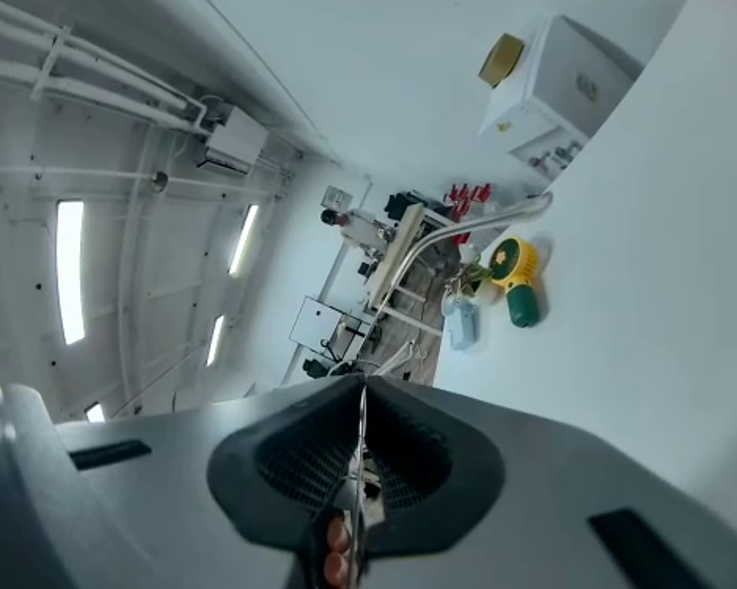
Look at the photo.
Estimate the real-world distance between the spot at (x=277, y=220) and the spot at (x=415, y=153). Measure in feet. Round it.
13

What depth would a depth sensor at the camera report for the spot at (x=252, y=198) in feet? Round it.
13

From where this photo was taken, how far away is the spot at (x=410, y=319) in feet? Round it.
7

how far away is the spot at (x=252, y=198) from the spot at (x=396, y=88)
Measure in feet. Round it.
13

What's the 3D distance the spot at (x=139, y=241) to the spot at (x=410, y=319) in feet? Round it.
11

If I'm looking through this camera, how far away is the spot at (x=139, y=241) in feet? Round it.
7

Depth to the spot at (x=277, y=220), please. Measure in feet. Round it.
16

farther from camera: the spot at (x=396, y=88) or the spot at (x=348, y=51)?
spot at (x=396, y=88)

